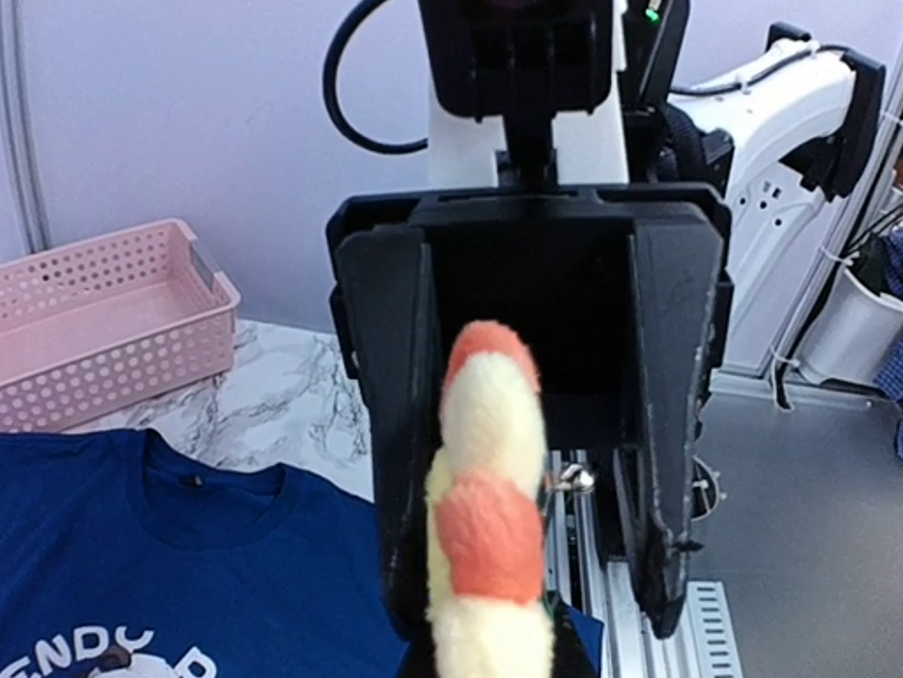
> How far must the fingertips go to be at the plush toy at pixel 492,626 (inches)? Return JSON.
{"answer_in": 2}
